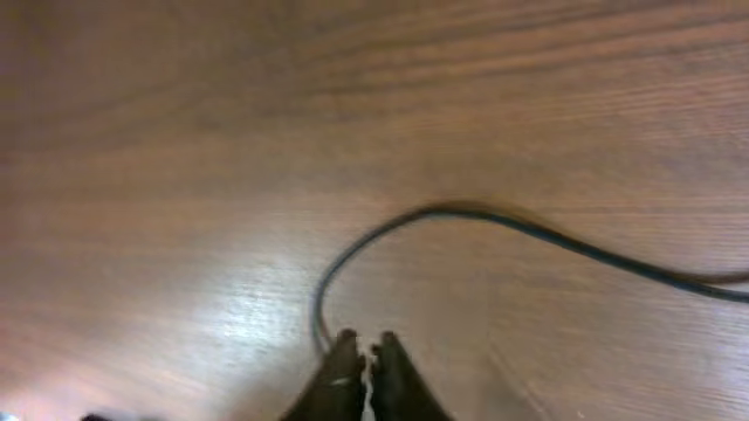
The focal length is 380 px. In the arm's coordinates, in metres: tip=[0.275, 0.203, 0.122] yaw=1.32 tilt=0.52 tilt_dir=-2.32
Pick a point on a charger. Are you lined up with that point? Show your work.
Charger: at (469, 216)
Spot straight below the gripper: (479, 233)
Offset right in the picture ≈ -0.006 m
Offset up in the picture ≈ 0.009 m
Picture right, in the arm's axes = (cos(yaw), sin(yaw)) = (cos(1.32), sin(1.32)) = (0.248, 0.969)
Picture up, in the arm's axes = (-sin(yaw), cos(yaw)) = (-0.969, 0.248)
Move = offset right * picture right + offset up * picture up = -0.006 * (0.248, 0.969) + 0.009 * (-0.969, 0.248) = (-0.010, -0.004) m
Goal = tip + move = (0.275, 0.203) + (-0.010, -0.004) = (0.265, 0.199) m
Distance to move = sqrt((-0.010)^2 + (-0.004)^2) = 0.011 m
Lined up (within 0.02 m)? 0.011 < 0.02, so yes
